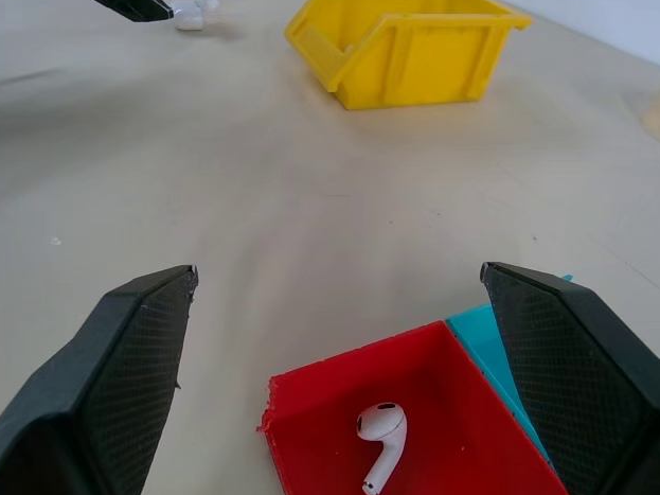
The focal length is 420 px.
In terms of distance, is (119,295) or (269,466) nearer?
(119,295)

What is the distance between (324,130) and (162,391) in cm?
30.2

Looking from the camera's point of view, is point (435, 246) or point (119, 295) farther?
point (435, 246)

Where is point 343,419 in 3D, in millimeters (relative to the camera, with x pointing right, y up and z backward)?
(6, -71, -173)

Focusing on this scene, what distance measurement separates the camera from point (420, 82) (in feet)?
1.191

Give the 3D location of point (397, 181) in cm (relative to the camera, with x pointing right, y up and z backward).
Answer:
(5.0, 4.9, -31.1)

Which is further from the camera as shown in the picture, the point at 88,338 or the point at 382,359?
the point at 382,359

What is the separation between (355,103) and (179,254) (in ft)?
0.673

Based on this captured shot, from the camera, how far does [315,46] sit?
0.368 meters

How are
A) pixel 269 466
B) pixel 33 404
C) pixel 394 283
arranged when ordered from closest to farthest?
pixel 33 404 → pixel 269 466 → pixel 394 283

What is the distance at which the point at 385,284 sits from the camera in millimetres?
239

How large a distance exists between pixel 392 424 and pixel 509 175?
242 mm

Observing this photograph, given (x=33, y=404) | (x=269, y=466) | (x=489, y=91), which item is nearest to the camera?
(x=33, y=404)

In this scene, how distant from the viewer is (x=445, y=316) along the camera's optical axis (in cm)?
22.7

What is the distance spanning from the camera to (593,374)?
0.211 ft

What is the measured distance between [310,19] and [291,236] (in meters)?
0.248

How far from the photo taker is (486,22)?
341 millimetres

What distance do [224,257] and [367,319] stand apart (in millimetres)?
90

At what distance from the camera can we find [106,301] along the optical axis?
72mm

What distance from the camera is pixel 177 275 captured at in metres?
0.094

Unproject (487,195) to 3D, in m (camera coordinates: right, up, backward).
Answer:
(0.116, 0.038, -0.310)

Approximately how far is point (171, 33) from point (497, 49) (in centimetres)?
35.5

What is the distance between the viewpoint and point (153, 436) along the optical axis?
7.4 centimetres
